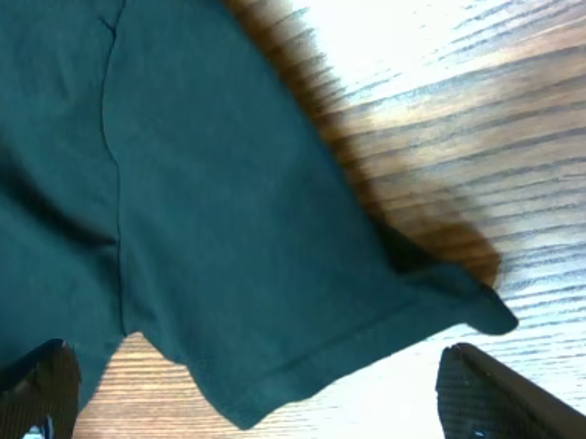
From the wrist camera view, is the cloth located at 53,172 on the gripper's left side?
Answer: yes
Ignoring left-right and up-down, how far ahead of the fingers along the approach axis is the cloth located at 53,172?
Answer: 13.3cm
